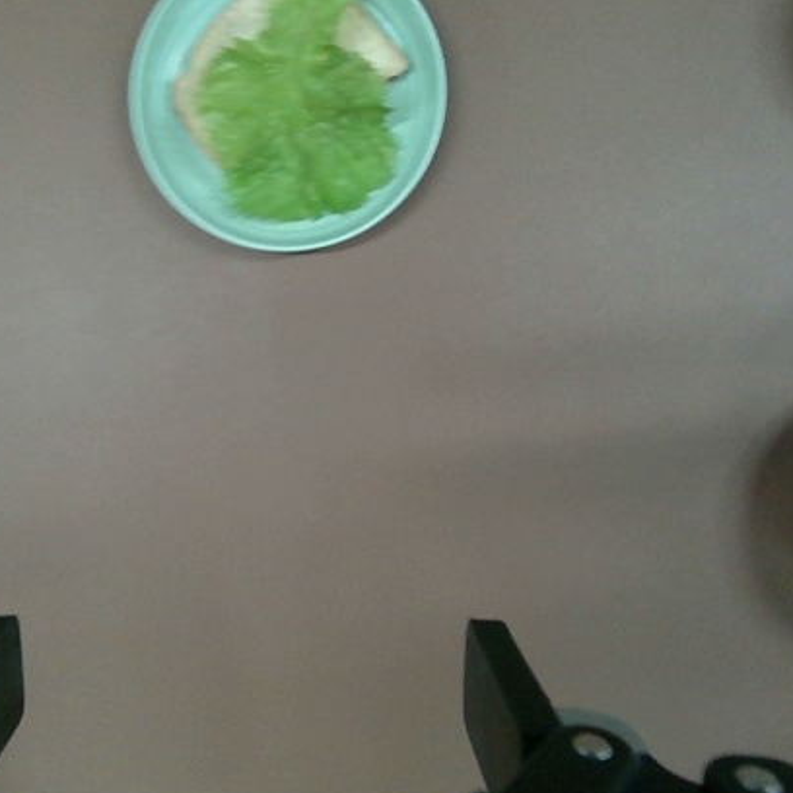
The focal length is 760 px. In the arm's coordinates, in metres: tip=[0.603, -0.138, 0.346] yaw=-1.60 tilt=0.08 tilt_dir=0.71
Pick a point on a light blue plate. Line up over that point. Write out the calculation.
Light blue plate: at (181, 172)
Spot straight below the gripper: (303, 455)
Gap right in the picture ≈ -0.076 m
Gap up in the picture ≈ 0.189 m
Picture right, in the arm's axes = (cos(yaw), sin(yaw)) = (cos(-1.60), sin(-1.60)) = (-0.029, -1.000)
Picture up, in the arm's axes = (-sin(yaw), cos(yaw)) = (1.000, -0.029)
Move = gap right * picture right + gap up * picture up = -0.076 * (-0.029, -1.000) + 0.189 * (1.000, -0.029) = (0.191, 0.071) m
Goal = tip + move = (0.603, -0.138) + (0.191, 0.071) = (0.794, -0.067) m
Distance to move = sqrt(0.191^2 + 0.071^2) = 0.204 m
Lined up already (within 0.02 m)? 0.204 >= 0.02, so no
